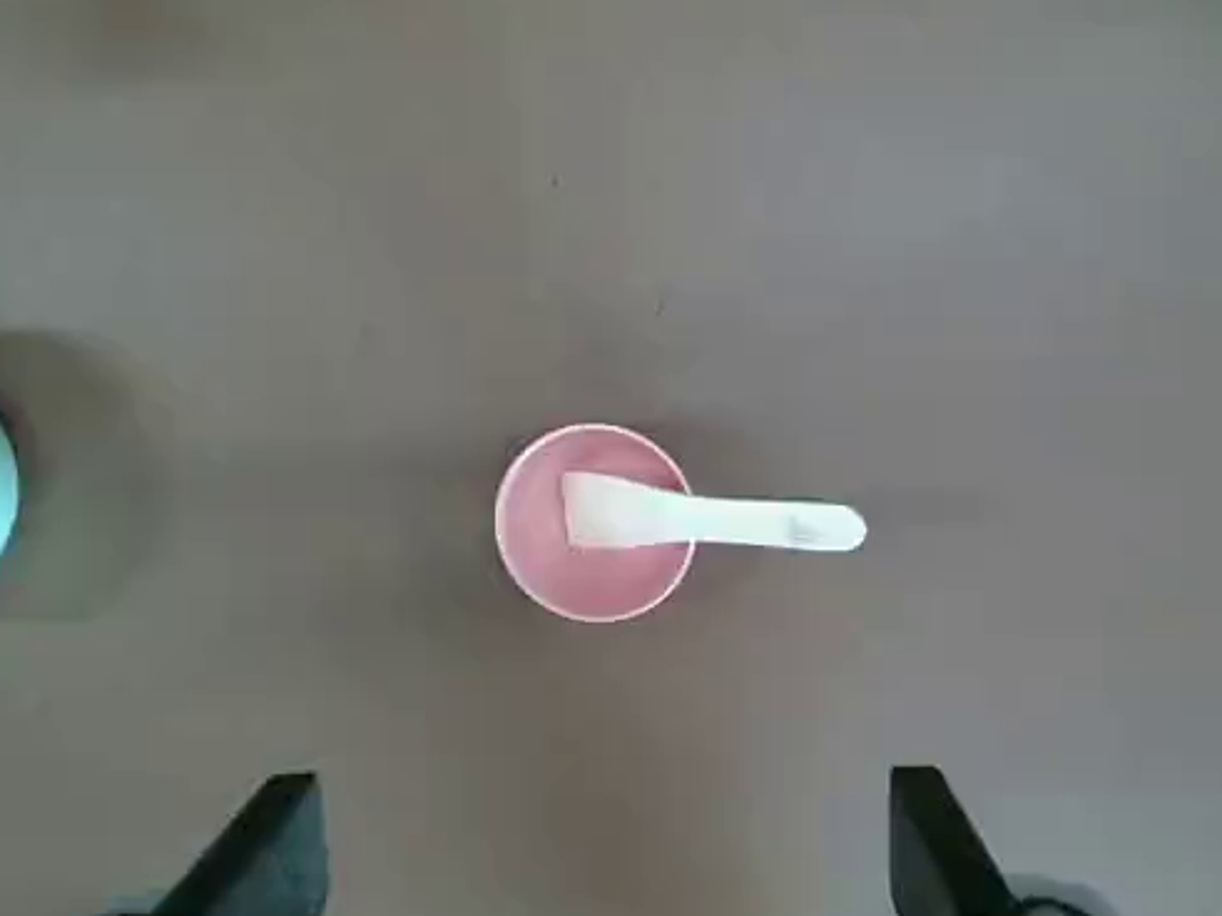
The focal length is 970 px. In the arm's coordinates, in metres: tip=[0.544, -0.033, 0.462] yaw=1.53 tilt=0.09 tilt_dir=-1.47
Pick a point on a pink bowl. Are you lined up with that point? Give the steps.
Pink bowl: at (536, 526)
Where the gripper would land: (725, 431)
Error right in the picture ≈ -0.116 m
Error up in the picture ≈ -0.056 m
Picture right, in the arm's axes = (cos(yaw), sin(yaw)) = (cos(1.53), sin(1.53)) = (0.041, 0.999)
Picture up, in the arm's axes = (-sin(yaw), cos(yaw)) = (-0.999, 0.041)
Move = error right × picture right + error up × picture up = -0.116 × (0.041, 0.999) + (-0.056) × (-0.999, 0.041) = (0.051, -0.118) m
Target = tip + move = (0.544, -0.033) + (0.051, -0.118) = (0.595, -0.151) m
Distance to move = √(0.051² + (-0.118)²) = 0.129 m
Lined up (within 0.02 m)? 0.129 ≥ 0.02, so no
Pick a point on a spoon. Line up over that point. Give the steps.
Spoon: at (715, 516)
Where the gripper would land: (725, 431)
Error right in the picture ≈ -0.003 m
Error up in the picture ≈ -0.040 m
Picture right, in the arm's axes = (cos(yaw), sin(yaw)) = (cos(1.53), sin(1.53)) = (0.041, 0.999)
Picture up, in the arm's axes = (-sin(yaw), cos(yaw)) = (-0.999, 0.041)
Move = error right × picture right + error up × picture up = -0.003 × (0.041, 0.999) + (-0.040) × (-0.999, 0.041) = (0.040, -0.005) m
Target = tip + move = (0.544, -0.033) + (0.040, -0.005) = (0.584, -0.038) m
Distance to move = √(0.040² + (-0.005)²) = 0.040 m
Lined up to begin with (within 0.02 m)? 0.040 ≥ 0.02, so no
